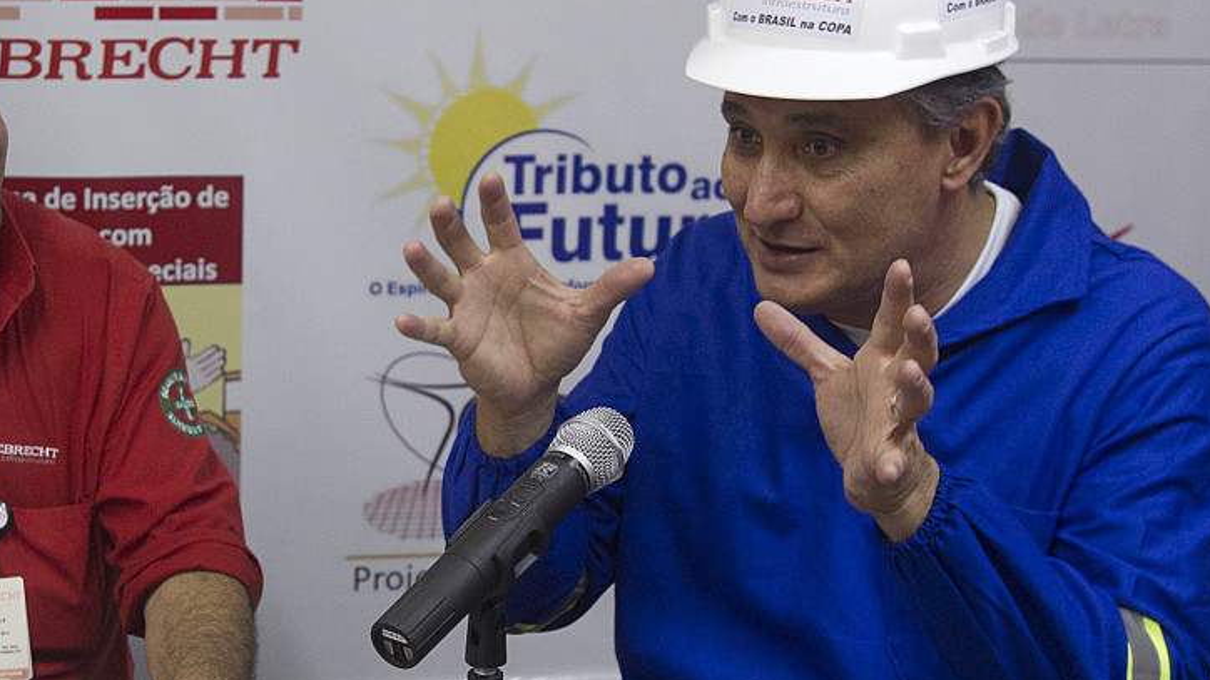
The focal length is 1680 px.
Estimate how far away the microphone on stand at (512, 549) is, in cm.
121.6
